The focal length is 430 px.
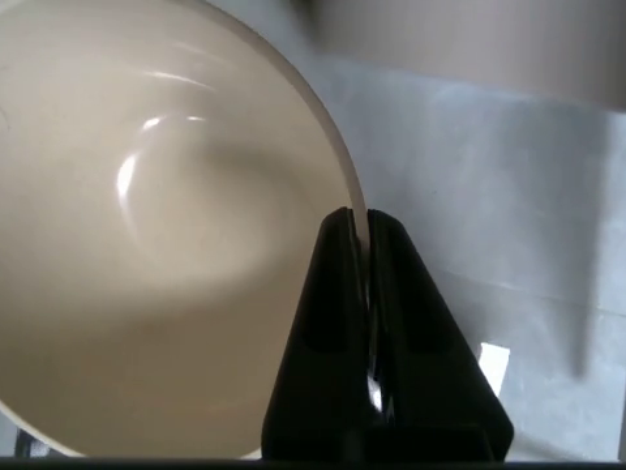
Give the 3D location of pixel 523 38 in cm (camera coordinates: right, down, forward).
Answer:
(22.7, -21.2, 45.0)

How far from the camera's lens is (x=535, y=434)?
634 millimetres

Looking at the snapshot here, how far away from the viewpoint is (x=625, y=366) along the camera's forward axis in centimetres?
59.4

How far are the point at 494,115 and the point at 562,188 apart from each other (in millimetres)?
139

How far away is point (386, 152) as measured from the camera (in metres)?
0.627

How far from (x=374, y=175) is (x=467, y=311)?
0.805 feet

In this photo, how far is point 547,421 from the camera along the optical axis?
628mm

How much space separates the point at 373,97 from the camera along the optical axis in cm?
62.0

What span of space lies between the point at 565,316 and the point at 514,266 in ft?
0.334

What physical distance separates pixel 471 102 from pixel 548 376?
0.416 m

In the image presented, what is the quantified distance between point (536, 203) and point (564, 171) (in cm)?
5.5

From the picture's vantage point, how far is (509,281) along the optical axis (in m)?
0.613

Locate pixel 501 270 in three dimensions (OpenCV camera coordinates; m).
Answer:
(0.274, 0.052, 0.613)

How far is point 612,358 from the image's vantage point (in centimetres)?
59.7

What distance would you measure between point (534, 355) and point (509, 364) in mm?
38

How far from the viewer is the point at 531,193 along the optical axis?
592mm

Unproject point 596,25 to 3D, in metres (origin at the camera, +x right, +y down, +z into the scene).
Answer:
(0.299, -0.221, 0.437)

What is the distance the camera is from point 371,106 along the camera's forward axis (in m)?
0.623
